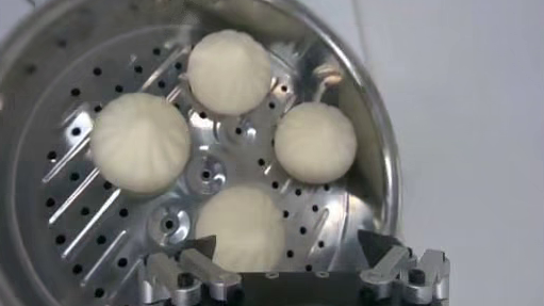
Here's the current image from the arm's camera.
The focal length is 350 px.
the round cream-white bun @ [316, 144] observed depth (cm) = 30.8
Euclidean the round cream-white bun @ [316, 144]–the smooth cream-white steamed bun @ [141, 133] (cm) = 14.5
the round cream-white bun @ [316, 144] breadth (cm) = 7.2
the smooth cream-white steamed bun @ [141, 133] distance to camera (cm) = 24.3
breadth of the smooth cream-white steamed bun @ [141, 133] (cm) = 6.8
